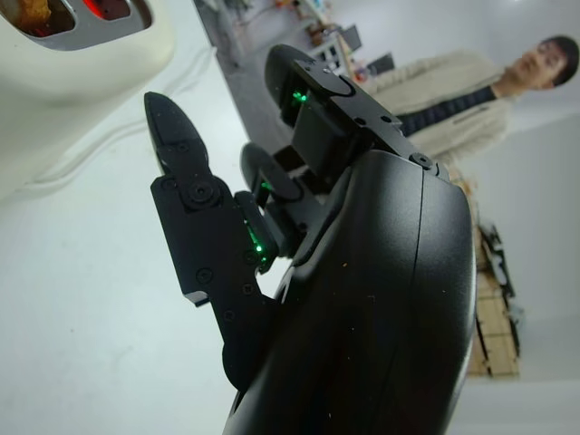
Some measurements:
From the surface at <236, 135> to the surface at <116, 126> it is 8.3 inches.
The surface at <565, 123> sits 93.0 inches from the camera.
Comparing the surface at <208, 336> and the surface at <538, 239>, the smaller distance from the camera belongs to the surface at <208, 336>.
